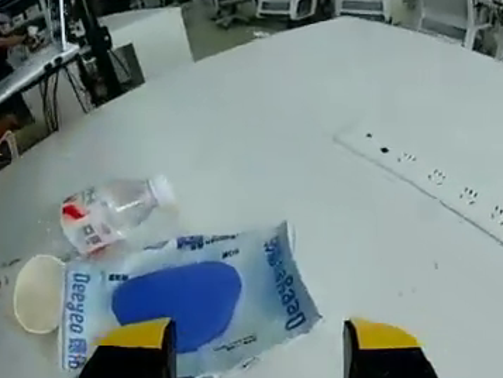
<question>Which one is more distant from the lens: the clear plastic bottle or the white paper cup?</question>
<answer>clear plastic bottle</answer>
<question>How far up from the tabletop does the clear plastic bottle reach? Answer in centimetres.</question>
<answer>5.4</answer>
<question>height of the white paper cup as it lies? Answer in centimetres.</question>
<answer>6.1</answer>
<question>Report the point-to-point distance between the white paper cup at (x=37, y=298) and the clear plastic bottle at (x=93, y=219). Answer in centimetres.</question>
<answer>9.4</answer>
